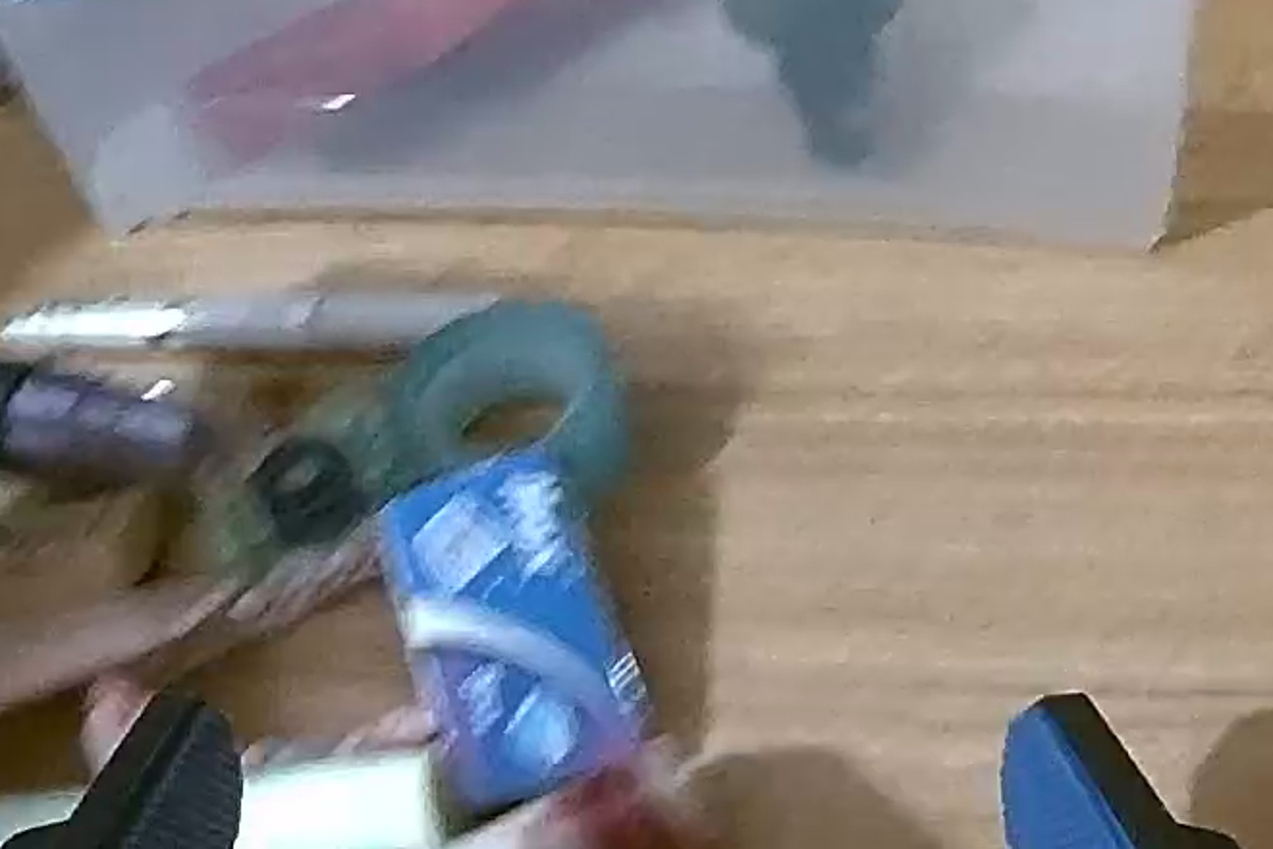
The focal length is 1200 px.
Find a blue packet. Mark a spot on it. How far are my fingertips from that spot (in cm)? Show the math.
Where the fingertips would meet: at (621, 740), depth ~ 12.9 cm
Blue packet: at (521, 664), depth ~ 16.1 cm
Ahead = object depth - fingertip depth = 16.1 - 12.9 = 3.2 cm
Right of the fingertips ~ -1.3 cm
Down from the fingertips ~ -0.2 cm
Total distance = sqrt(ahead**2 + right**2 + down**2) = sqrt(3.2**2 + (-1.3)**2 + (-0.2)**2) = 3.5 cm
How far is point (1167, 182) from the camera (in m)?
0.194
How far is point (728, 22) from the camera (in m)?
0.197
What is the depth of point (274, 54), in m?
0.232
